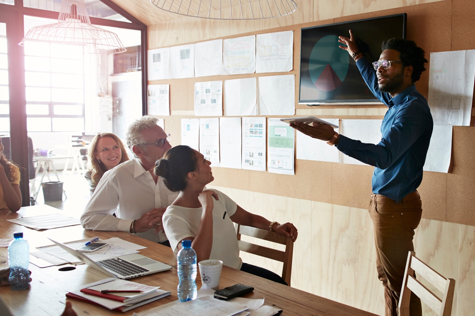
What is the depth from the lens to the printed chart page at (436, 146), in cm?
239.1
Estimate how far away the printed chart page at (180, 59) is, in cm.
396.1
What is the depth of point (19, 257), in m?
1.467
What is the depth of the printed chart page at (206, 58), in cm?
370.5
